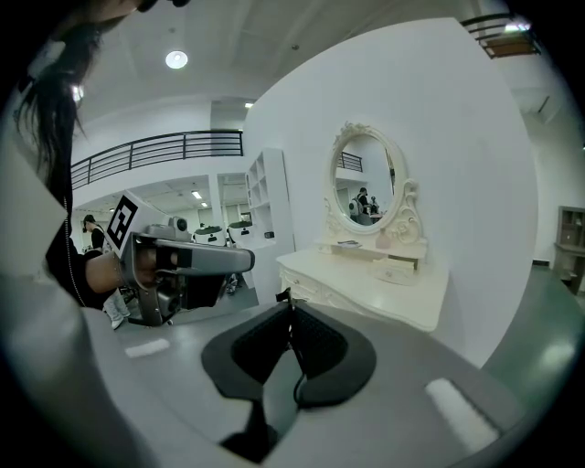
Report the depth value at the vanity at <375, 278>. approximately 53.6cm
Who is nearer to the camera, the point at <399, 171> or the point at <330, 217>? the point at <399, 171>
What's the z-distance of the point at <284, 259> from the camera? approximately 102.8cm
